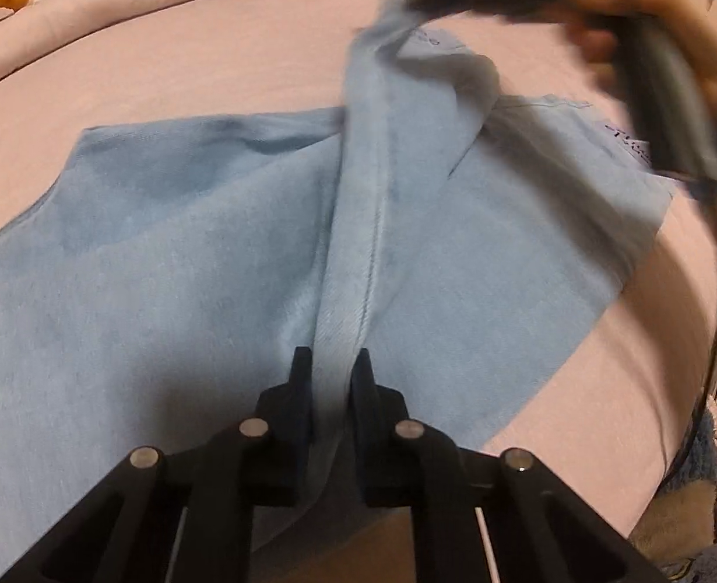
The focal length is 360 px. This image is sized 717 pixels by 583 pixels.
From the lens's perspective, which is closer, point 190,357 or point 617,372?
point 190,357

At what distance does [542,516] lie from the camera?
5.0 centimetres

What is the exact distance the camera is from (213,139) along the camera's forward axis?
0.144 metres

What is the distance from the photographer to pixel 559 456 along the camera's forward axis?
110mm

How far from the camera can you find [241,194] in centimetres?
13.1

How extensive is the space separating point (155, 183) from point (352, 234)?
0.295 ft

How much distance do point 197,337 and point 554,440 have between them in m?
0.135

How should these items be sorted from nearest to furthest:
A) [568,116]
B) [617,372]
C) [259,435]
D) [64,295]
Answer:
[259,435] < [64,295] < [617,372] < [568,116]

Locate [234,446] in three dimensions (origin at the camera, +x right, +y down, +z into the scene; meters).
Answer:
(-0.026, 0.033, 0.068)

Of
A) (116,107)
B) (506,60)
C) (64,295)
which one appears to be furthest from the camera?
(506,60)

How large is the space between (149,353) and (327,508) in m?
0.076

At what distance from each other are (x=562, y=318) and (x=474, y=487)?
101 mm

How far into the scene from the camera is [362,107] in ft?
0.568

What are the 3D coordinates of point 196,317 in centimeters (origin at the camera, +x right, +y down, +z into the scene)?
(-5.4, 0.9, 11.0)

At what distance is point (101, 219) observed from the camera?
12.1 cm

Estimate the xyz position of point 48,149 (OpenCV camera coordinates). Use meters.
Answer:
(-0.210, -0.093, 0.157)

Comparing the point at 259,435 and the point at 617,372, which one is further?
the point at 617,372

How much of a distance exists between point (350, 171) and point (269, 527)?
0.138 metres

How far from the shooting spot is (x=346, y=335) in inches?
4.55

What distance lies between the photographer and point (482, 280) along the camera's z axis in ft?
0.456

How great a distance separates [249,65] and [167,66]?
0.244 ft

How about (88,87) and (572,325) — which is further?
(88,87)

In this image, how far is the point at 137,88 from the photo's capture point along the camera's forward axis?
198 mm
